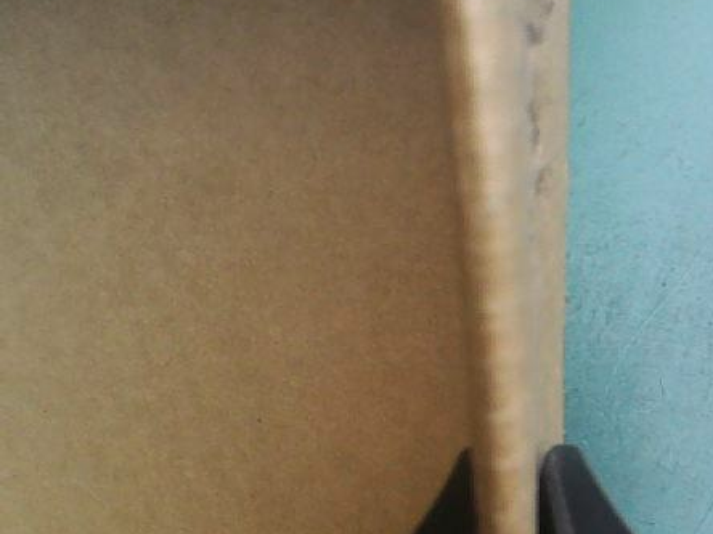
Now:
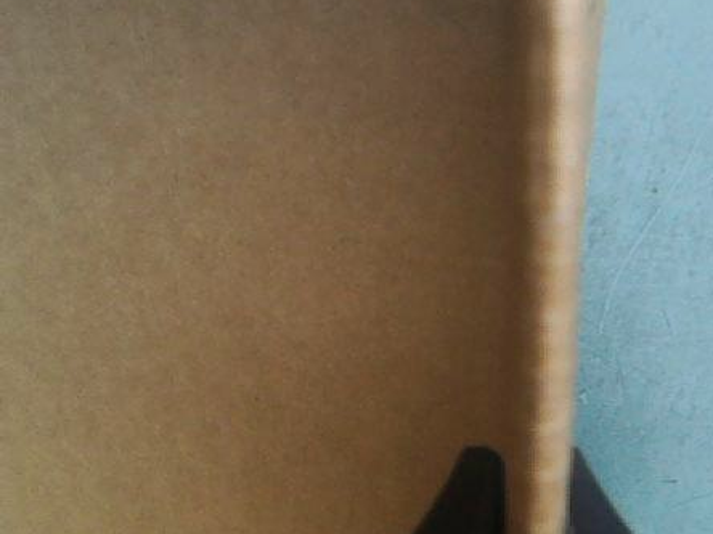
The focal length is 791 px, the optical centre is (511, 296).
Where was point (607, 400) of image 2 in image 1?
[604, 448]
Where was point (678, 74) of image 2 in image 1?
[692, 196]
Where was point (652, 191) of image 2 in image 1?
[661, 285]
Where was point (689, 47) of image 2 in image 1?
[704, 176]
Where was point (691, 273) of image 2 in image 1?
[685, 353]
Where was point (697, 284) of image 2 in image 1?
[690, 363]
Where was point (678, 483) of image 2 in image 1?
[655, 526]
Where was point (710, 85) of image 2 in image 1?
out of view
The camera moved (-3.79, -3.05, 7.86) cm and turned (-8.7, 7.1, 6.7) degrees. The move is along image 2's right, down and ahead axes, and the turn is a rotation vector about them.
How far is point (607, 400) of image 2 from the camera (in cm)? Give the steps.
Same point in image 1: (604, 448)
Lens distortion: small
With the camera's turn undone = (604, 448) rotated by (8.7, -7.1, -6.7) degrees = (515, 320)
Parallax in x = 515 - 607 = -92 px
Pixels from centre = 515 - 511 = 4 px
Depth = (focal length * move right - pixels from centre * move ahead) / parallax = (791 * (-3.79) - 4 * 7.86) / (-92) = (-2997.89 - 31.44) / (-92) = -3029.33 / (-92) = 32.9 cm
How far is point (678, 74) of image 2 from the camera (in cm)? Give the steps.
Same point in image 1: (692, 196)
Lens distortion: small
With the camera's turn undone = (692, 196) rotated by (8.7, -7.1, -6.7) degrees = (575, 59)
Parallax in x = 575 - 678 = -103 px
Pixels from centre = 575 - 511 = 64 px
Depth = (focal length * move right - pixels from centre * move ahead) / parallax = (791 * (-3.79) - 64 * 7.86) / (-103) = (-2997.89 - 503.04) / (-103) = -3500.93 / (-103) = 34.0 cm
